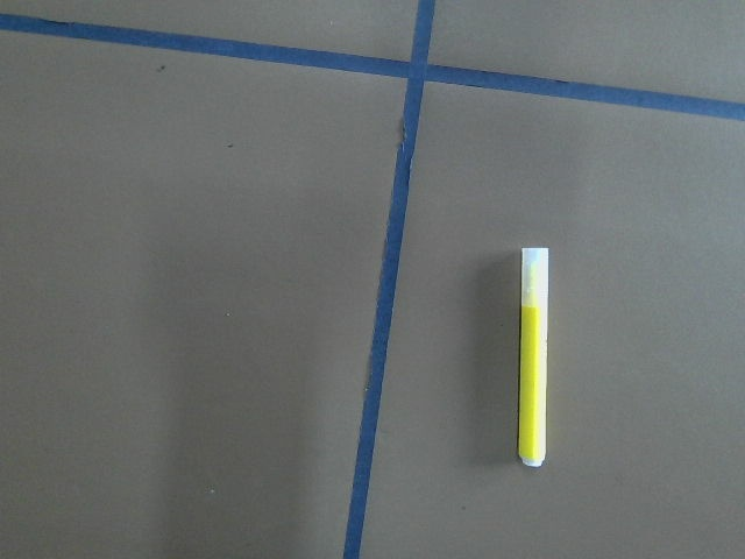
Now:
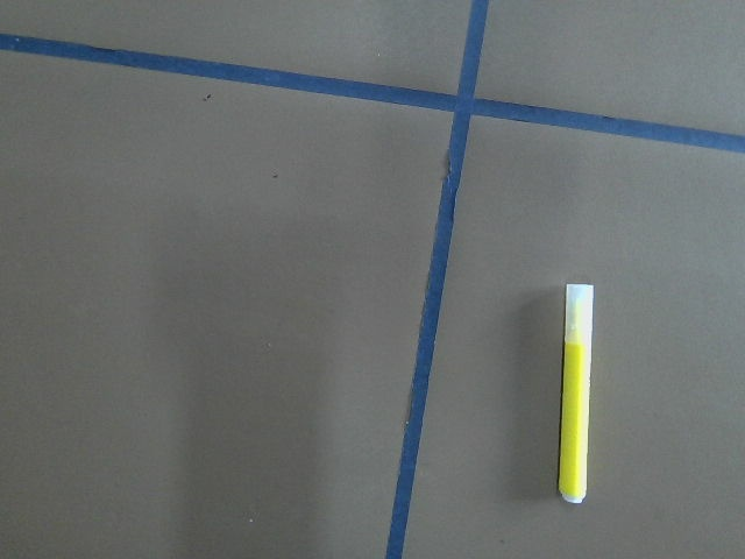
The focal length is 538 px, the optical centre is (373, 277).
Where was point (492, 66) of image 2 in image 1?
[445, 32]
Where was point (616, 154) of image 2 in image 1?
[569, 118]
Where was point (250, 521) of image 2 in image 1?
[212, 490]
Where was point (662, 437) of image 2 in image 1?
[621, 399]
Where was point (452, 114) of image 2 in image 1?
[405, 81]
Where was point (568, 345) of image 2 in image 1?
[525, 308]
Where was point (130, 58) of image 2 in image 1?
[84, 31]
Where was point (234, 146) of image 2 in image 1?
[189, 116]
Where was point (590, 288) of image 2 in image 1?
[546, 251]
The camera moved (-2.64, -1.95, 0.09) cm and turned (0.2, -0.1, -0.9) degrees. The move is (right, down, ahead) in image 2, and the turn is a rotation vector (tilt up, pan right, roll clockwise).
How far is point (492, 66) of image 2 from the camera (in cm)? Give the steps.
Same point in image 1: (445, 32)
Lens distortion: small
Without the rotation = (445, 32) rotated by (-0.2, 0.1, 0.9) degrees = (450, 35)
Shift in x = 450 − 492 = -42 px
Pixels from centre = 450 − 373 = 77 px
Depth = (focal length × move right − pixels from centre × move ahead) ÷ shift = (538 × (-2.64) − 77 × 0.09) ÷ (-42) = (-1420.32 − 6.93) ÷ (-42) = -1427.25 ÷ (-42) = 34.0 cm
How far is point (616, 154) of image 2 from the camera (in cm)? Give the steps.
Same point in image 1: (569, 118)
Lens distortion: small
Without the rotation = (569, 118) rotated by (-0.2, 0.1, 0.9) degrees = (572, 123)
Shift in x = 572 − 616 = -44 px
Pixels from centre = 572 − 373 = 199 px
Depth = (focal length × move right − pixels from centre × move ahead) ÷ shift = (538 × (-2.64) − 199 × 0.09) ÷ (-44) = (-1420.32 − 17.91) ÷ (-44) = -1438.23 ÷ (-44) = 32.7 cm
